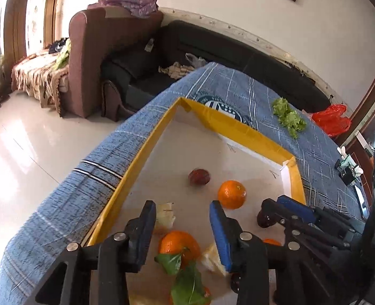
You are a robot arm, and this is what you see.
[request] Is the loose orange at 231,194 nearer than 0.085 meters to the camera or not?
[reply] no
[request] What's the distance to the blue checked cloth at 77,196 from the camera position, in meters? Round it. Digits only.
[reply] 0.14
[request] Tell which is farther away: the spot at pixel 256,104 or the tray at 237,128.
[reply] spot at pixel 256,104
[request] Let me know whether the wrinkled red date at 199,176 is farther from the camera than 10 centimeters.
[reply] yes
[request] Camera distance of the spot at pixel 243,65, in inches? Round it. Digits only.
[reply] 49
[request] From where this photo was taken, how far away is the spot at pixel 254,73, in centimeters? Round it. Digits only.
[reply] 124
